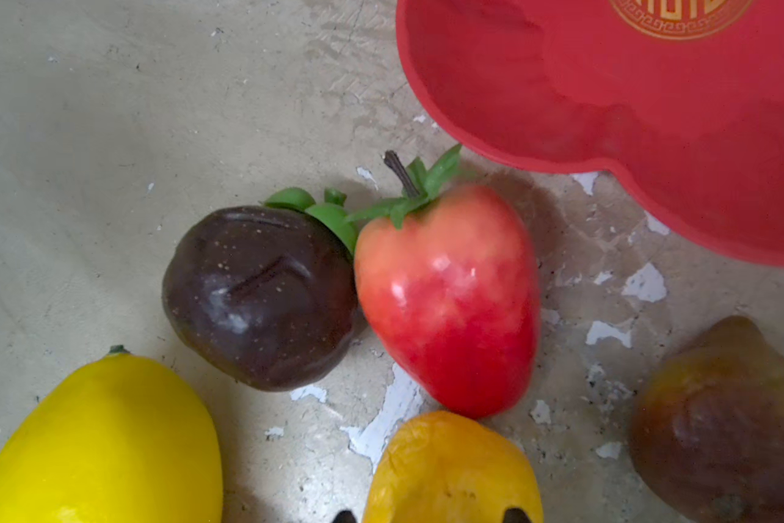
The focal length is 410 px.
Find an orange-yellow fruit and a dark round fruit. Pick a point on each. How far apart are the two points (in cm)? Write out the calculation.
Orange-yellow fruit: pixel (443, 476), depth ≈ 11.1 cm
Dark round fruit: pixel (259, 299), depth ≈ 11.6 cm
Difference across the image ≈ 6.8 cm
Depth difference = 11.6 − 11.1 = 0.5 cm
Total distance = √(difference across the image² + depth difference²) = √(6.8² + 0.5²) = 6.8 cm
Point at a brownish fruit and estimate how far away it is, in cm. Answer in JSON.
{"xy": [742, 431], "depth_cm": 10.5}
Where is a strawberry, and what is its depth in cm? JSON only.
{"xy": [450, 299], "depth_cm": 11.8}
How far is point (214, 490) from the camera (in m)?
0.145
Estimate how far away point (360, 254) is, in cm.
13.1
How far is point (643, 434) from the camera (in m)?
0.123
